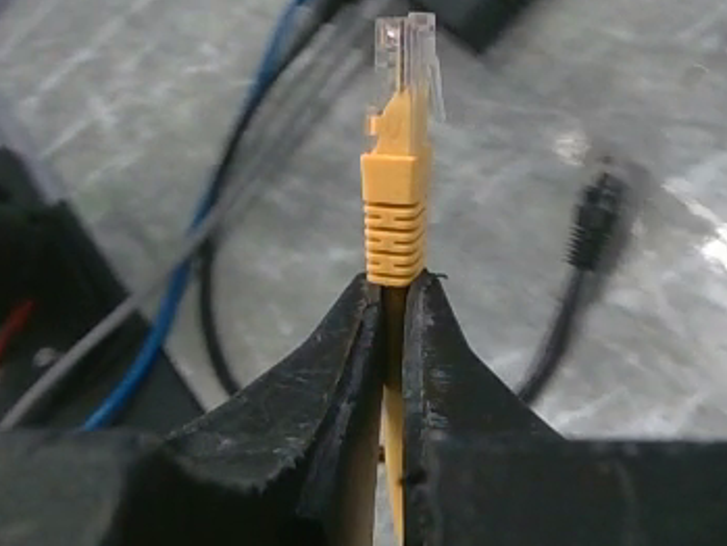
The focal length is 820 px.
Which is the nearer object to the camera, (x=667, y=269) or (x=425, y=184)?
(x=425, y=184)

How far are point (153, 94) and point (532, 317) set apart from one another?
289mm

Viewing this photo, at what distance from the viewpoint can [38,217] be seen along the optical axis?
492mm

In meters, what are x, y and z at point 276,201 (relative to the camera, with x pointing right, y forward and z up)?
(-0.042, 0.401, 0.035)

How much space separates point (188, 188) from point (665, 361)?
26.9 cm

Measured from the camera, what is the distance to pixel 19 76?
1.923 feet

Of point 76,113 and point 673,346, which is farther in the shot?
point 76,113

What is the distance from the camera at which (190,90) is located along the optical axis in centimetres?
46.8

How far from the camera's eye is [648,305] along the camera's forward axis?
281 mm

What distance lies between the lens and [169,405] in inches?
15.62

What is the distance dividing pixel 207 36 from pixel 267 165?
0.113 metres

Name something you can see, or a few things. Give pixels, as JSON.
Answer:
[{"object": "clear plug", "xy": [407, 71]}]

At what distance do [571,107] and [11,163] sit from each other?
376 millimetres

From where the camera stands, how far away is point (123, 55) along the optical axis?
52.0 centimetres

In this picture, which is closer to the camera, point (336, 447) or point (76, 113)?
point (336, 447)

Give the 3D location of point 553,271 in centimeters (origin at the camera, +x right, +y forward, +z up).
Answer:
(7.1, 30.6, 0.1)

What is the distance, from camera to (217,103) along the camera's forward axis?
45.1cm

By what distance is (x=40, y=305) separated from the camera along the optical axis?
0.467 m
